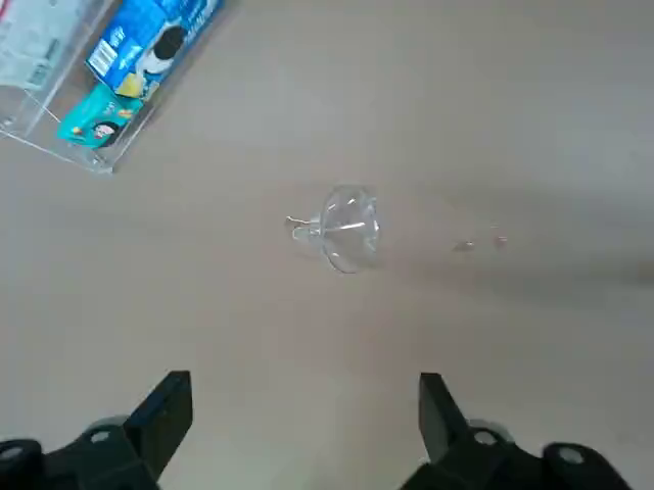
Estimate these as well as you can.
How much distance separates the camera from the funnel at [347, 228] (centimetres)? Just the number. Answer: 55.1
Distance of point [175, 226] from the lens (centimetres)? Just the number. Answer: 59.3
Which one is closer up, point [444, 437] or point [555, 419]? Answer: point [444, 437]
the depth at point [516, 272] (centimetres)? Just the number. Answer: 52.9
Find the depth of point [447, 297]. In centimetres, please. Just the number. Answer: 55.3
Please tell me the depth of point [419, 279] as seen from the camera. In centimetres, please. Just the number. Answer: 55.3
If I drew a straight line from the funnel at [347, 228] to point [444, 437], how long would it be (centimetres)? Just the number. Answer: 45.1
